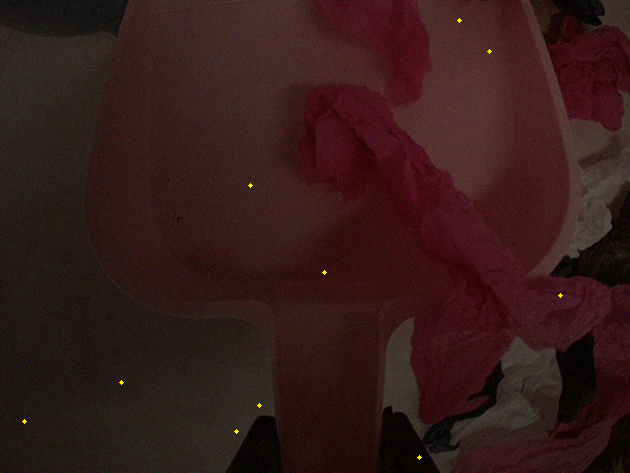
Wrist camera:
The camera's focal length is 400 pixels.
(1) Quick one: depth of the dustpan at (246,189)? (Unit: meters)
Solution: 0.125
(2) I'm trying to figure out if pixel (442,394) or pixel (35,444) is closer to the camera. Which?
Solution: pixel (442,394)
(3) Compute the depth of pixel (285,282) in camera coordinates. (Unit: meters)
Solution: 0.117
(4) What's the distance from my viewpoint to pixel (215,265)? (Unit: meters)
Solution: 0.122
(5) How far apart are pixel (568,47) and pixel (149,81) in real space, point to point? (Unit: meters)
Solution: 0.165
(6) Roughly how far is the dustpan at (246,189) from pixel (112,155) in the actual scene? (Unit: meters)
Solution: 0.046
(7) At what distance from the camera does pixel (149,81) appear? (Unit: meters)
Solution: 0.130
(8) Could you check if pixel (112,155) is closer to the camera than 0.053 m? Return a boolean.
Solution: false
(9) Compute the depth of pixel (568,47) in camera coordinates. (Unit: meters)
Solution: 0.127
